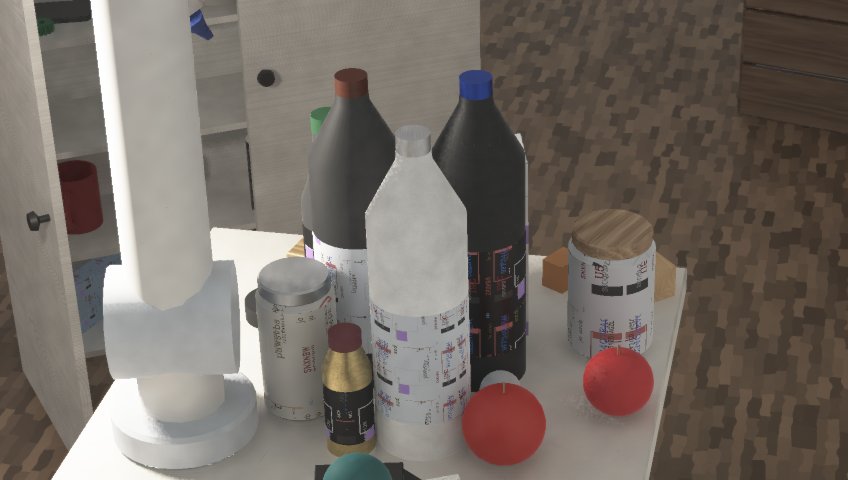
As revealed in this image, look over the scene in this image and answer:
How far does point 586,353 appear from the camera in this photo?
1.84 metres

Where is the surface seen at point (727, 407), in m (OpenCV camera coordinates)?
(0.466, 0.257, 2.893)

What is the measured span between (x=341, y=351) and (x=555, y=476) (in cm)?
22.2

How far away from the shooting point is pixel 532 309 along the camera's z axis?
1.93 m

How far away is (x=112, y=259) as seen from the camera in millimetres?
3142

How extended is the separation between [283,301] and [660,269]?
42.9 cm

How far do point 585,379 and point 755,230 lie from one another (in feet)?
5.50

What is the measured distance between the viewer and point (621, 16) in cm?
419.9

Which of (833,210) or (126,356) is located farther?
(833,210)

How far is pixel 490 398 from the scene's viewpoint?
5.491 ft

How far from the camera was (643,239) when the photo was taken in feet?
5.85

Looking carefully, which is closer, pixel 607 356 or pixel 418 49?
pixel 607 356

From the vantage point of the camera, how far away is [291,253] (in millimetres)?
1970

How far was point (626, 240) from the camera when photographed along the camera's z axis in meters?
1.78

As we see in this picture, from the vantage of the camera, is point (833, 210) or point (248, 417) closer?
point (248, 417)

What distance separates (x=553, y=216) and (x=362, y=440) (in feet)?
5.75

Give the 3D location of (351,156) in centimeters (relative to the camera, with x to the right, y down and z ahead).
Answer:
(-6.5, -7.5, 169.6)
